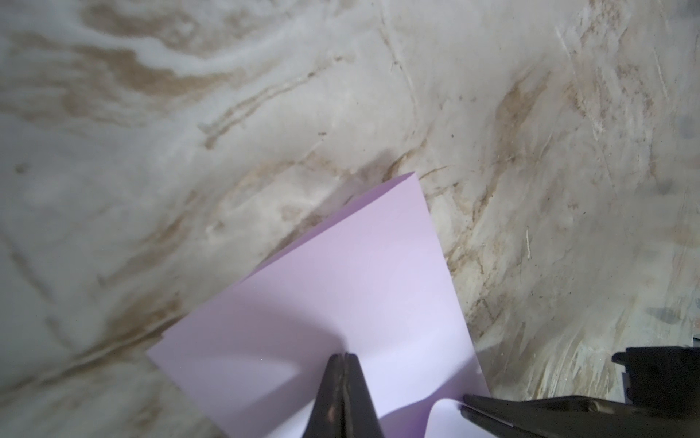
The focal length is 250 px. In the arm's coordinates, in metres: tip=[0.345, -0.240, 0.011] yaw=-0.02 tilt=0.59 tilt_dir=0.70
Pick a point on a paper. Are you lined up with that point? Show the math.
Paper: at (356, 291)
Spot straight below the gripper: (338, 367)
Error right in the picture ≈ 0.004 m
Error up in the picture ≈ 0.030 m
Picture right, in the arm's axes = (cos(yaw), sin(yaw)) = (cos(-0.02), sin(-0.02)) = (1.000, -0.020)
Picture up, in the arm's axes = (-sin(yaw), cos(yaw)) = (0.020, 1.000)
Move = error right × picture right + error up × picture up = 0.004 × (1.000, -0.020) + 0.030 × (0.020, 1.000) = (0.005, 0.030) m
Target = tip + move = (0.345, -0.240) + (0.005, 0.030) = (0.350, -0.210) m
Length of the move = √(0.005² + 0.030²) = 0.030 m
Lined up (within 0.02 m)? 0.030 ≥ 0.02, so no
